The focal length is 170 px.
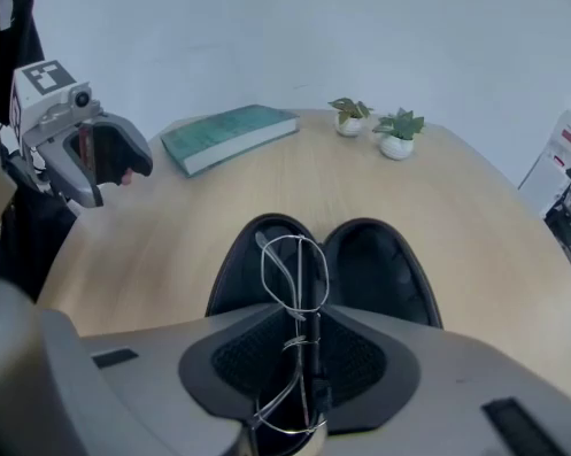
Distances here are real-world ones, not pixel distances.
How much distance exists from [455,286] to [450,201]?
0.15m

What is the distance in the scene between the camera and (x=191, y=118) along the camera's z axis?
0.50 m

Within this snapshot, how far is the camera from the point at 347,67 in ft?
1.29

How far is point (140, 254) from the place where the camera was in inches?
6.62

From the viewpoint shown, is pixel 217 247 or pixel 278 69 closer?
pixel 217 247

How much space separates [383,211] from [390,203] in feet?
0.07

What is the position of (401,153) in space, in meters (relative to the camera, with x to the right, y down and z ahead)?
(0.201, -0.129, 0.246)

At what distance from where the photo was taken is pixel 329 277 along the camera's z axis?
13.5 centimetres

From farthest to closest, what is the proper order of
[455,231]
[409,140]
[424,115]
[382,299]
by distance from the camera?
[424,115]
[409,140]
[455,231]
[382,299]

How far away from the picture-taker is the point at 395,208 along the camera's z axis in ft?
0.64

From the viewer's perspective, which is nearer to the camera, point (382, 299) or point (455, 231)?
point (382, 299)

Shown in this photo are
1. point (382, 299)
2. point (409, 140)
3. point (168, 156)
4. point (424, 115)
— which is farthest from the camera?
point (424, 115)

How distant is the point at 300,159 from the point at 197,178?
0.554ft

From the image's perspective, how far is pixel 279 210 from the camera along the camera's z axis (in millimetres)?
200

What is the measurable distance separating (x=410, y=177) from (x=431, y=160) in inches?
4.81

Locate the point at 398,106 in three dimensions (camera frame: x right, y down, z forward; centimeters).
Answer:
(40.6, -44.4, 46.6)

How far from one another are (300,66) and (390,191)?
50.1cm

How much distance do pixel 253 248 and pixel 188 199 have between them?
0.15 m

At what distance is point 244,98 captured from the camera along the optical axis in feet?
1.61

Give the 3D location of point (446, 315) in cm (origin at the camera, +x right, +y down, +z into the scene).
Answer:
(14.4, 8.3, 11.1)

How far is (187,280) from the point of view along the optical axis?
15.1 cm

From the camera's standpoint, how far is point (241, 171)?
254 millimetres

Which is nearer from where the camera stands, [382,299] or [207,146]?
[382,299]
